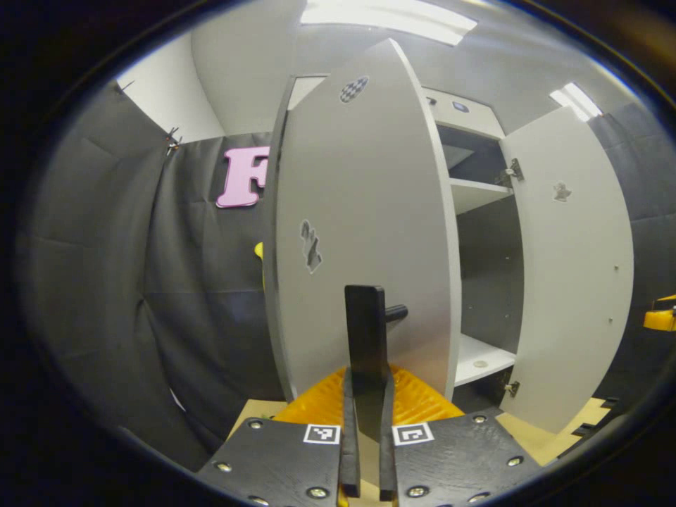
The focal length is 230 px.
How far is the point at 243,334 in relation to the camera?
0.731 ft

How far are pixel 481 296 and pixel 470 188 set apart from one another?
120 mm

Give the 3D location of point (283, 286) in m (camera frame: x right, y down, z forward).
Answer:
(-0.046, 0.031, 0.183)

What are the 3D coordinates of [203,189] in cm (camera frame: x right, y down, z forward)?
(-16.8, -8.8, 23.2)

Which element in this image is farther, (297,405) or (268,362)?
(268,362)

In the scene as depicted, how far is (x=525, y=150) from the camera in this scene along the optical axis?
106 mm

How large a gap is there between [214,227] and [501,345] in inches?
12.61

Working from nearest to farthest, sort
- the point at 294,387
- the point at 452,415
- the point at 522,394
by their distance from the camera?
1. the point at 452,415
2. the point at 522,394
3. the point at 294,387

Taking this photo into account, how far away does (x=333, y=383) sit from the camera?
99 mm

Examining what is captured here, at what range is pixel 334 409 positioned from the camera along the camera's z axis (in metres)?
0.07

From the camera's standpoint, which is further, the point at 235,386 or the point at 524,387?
the point at 235,386

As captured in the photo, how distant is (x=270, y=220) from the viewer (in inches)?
7.42

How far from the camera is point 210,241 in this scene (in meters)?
0.23

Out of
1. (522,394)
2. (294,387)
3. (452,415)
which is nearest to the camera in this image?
(452,415)

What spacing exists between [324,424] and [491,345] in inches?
6.98

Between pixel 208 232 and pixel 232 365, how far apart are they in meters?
0.18

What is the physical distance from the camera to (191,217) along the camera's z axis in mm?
226

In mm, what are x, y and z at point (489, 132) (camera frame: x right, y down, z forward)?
(126, -122, 135)

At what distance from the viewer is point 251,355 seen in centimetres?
22.2

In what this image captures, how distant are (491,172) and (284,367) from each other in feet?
0.90

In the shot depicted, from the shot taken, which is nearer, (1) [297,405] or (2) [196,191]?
(1) [297,405]

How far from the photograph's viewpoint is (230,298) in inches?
8.81

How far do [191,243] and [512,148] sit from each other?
333 millimetres
